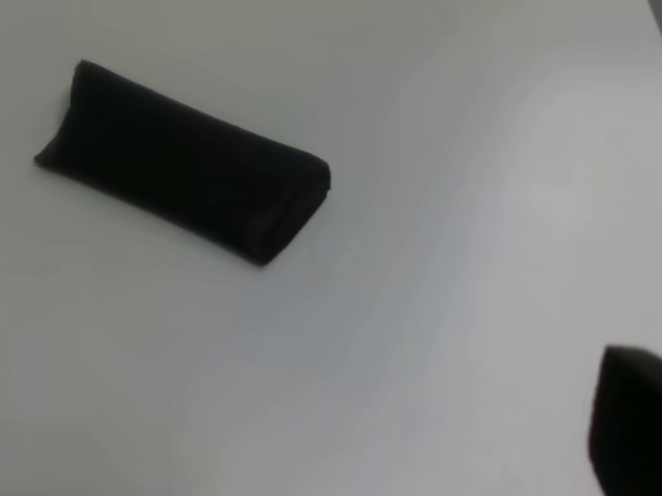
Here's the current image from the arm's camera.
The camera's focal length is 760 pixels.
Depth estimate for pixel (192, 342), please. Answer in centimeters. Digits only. 37.1
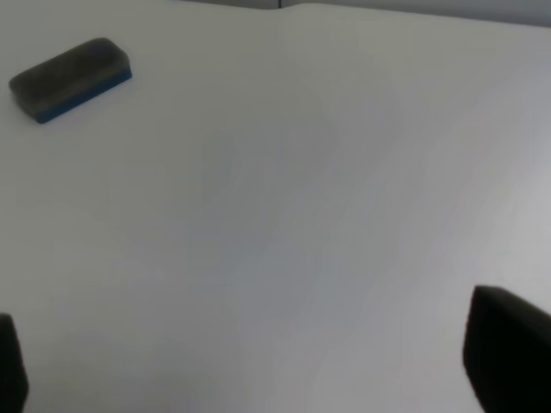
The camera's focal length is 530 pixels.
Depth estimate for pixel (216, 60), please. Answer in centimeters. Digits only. 51.5
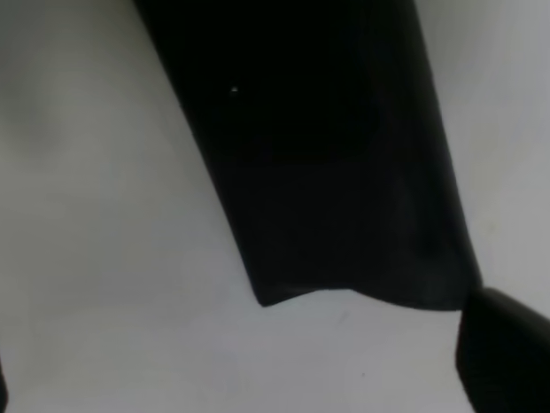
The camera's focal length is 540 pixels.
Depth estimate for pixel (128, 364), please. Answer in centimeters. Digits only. 17.9
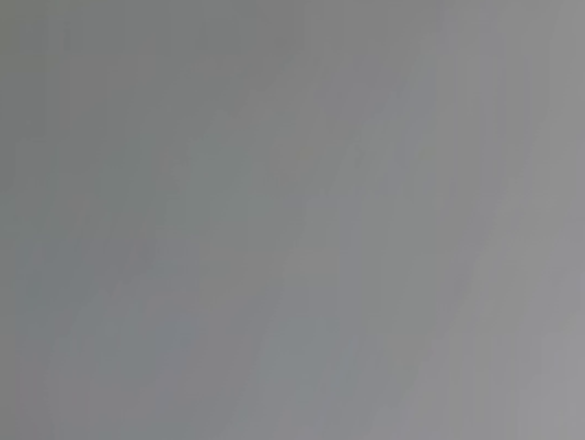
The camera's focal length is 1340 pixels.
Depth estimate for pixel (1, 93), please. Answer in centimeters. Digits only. 42.0
